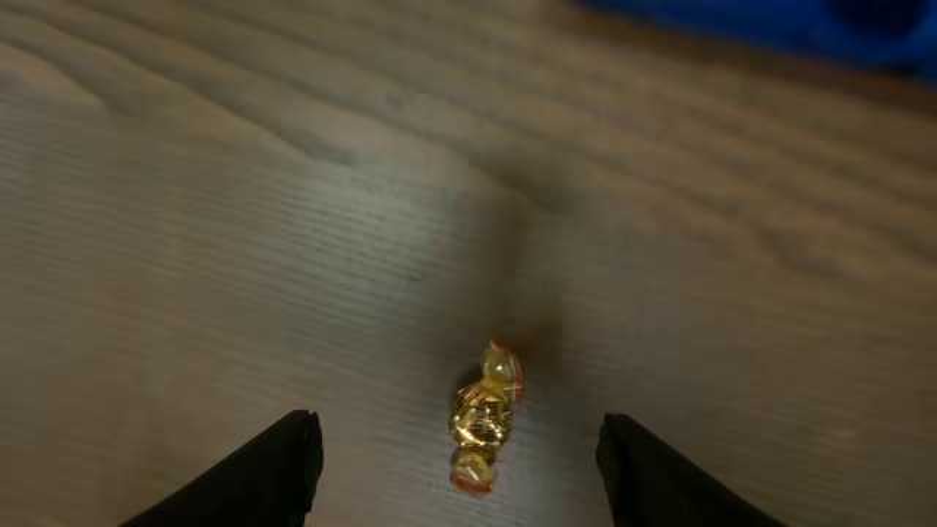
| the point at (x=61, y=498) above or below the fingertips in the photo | below |
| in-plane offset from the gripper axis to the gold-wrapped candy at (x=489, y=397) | 1 centimetre right and 4 centimetres down |
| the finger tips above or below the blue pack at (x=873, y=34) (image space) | below |
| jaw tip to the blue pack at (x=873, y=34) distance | 16 centimetres |
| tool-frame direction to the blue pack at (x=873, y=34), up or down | up |
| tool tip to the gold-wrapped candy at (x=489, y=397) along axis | 5 centimetres |
